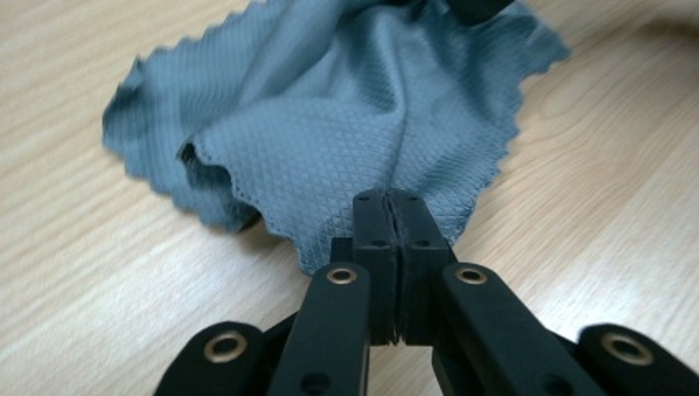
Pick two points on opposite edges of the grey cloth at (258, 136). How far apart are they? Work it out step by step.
Physical size ≈ 16.0 cm
Endpoints: (104, 136), (513, 136)
Apparent size = 513 − 104 = 409 px
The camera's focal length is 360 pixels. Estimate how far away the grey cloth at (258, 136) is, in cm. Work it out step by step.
Distance from the camera = focal length × physical size ÷ apparent size = 360 × 16.0 ÷ 409 = 14.1 cm
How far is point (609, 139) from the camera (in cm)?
14.8
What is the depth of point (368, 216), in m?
0.088
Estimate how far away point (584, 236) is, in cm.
12.7
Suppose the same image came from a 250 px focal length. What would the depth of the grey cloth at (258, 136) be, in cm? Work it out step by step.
Distance from the camera = focal length × physical size ÷ apparent size = 250 × 16.0 ÷ 409 = 9.8 cm
